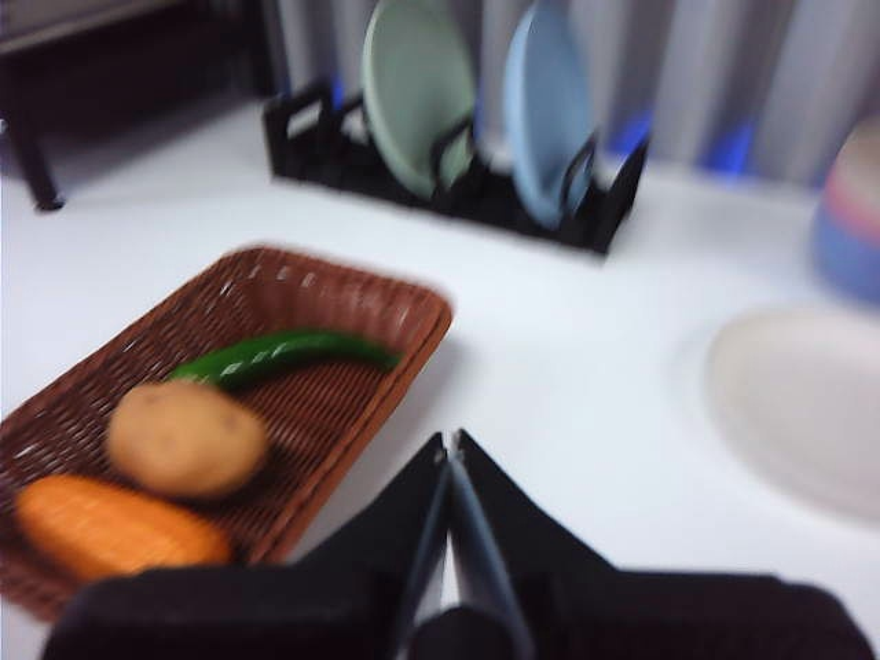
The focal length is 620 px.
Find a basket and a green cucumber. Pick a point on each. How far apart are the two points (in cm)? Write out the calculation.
Basket: pixel (345, 294), depth ≈ 47.4 cm
Green cucumber: pixel (277, 352), depth ≈ 43.1 cm
Offset across the image ≈ 5.9 cm
Depth offset = 47.4 - 43.1 = 4.3 cm
Total distance = √(offset across the image² + depth offset²) = √(5.9² + 4.3²) = 7.3 cm
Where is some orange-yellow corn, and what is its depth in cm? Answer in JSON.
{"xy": [112, 528], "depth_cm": 30.1}
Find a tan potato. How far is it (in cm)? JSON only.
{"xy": [186, 437], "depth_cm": 33.1}
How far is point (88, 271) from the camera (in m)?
0.58
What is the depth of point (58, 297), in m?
0.54
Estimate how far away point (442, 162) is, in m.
0.67
